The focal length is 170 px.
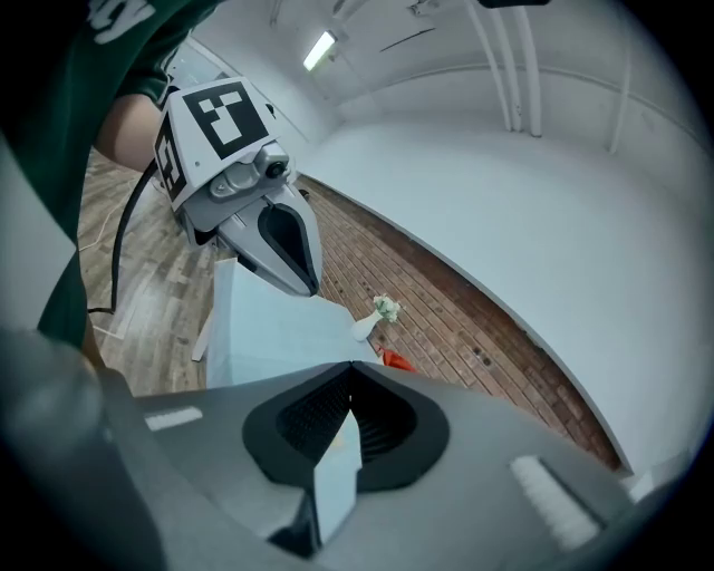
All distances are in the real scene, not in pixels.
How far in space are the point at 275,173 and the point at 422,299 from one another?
0.982m

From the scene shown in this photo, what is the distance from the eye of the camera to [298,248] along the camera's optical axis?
6.76 inches

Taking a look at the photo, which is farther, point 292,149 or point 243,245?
point 292,149

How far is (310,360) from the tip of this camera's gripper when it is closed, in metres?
0.512

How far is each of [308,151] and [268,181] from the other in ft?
13.717

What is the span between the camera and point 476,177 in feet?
2.862

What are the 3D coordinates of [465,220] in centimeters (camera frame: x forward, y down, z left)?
(83.4, -35.2, -63.6)

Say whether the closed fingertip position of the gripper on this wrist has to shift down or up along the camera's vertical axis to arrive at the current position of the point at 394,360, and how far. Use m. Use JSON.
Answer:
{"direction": "down", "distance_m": 0.228}

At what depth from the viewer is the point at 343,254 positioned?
59.52 inches

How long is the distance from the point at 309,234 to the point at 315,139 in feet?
13.968

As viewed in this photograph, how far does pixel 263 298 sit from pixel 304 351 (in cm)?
25.5

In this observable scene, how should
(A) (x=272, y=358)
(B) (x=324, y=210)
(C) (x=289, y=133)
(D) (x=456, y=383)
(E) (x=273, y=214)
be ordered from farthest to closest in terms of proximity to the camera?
(C) (x=289, y=133)
(B) (x=324, y=210)
(D) (x=456, y=383)
(A) (x=272, y=358)
(E) (x=273, y=214)

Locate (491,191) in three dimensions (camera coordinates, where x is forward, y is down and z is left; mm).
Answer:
(789, -552, -833)

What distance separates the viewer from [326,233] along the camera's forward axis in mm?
1807

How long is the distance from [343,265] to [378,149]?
149.1 centimetres

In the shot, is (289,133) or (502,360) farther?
(289,133)

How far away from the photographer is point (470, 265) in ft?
2.436

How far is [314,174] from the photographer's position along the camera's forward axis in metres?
2.535

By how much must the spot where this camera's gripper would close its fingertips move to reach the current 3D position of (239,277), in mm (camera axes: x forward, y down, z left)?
(462, -71, 429)

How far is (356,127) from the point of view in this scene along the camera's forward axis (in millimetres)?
2526

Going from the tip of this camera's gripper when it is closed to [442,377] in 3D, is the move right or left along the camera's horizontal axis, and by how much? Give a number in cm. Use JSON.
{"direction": "right", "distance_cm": 45.2}

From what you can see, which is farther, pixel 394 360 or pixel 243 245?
pixel 394 360

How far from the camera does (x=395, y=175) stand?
1331 mm

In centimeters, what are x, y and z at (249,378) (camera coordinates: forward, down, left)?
(33.7, 23.4, 25.3)

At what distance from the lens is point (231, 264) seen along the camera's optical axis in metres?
0.599

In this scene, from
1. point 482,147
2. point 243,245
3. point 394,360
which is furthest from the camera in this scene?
point 482,147

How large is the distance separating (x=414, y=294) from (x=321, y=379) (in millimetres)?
993
